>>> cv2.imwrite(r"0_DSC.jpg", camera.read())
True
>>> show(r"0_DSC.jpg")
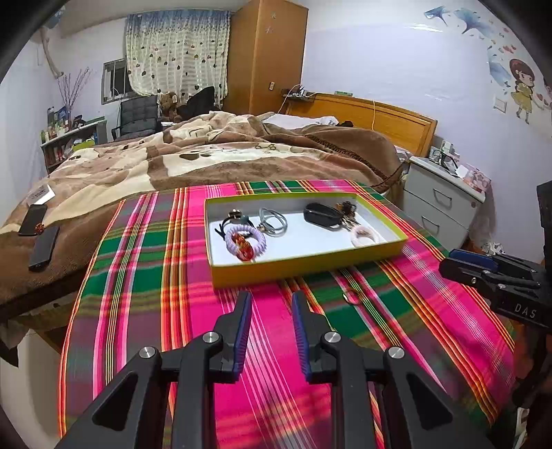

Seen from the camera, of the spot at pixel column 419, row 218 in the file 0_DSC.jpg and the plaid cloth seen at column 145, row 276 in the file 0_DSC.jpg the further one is the spot at pixel column 419, row 218 in the file 0_DSC.jpg.
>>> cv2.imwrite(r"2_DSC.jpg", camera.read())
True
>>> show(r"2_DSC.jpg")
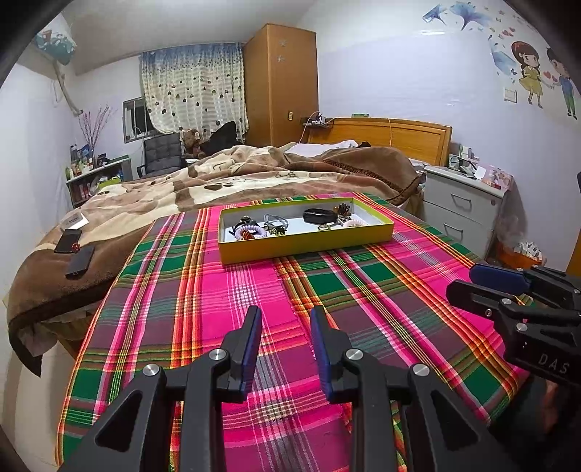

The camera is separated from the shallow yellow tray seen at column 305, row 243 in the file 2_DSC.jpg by 32 cm.
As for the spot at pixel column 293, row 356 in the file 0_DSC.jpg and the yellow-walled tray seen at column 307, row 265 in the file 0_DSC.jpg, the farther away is the yellow-walled tray seen at column 307, row 265 in the file 0_DSC.jpg.
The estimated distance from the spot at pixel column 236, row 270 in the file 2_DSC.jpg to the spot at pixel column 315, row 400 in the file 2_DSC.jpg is 19 cm.
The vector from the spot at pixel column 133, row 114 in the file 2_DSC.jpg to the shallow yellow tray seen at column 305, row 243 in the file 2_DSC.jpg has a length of 289 cm.
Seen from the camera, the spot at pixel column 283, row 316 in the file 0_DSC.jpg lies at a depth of 20 cm.
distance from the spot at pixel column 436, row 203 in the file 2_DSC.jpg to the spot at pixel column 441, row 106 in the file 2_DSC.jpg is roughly 77 cm
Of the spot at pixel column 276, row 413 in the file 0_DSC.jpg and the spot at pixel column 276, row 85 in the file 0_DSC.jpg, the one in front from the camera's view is the spot at pixel column 276, row 413 in the file 0_DSC.jpg.
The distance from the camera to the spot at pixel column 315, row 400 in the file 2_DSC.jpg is 14 cm.
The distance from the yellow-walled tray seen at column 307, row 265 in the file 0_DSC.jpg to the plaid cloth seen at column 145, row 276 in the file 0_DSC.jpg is 19 cm.
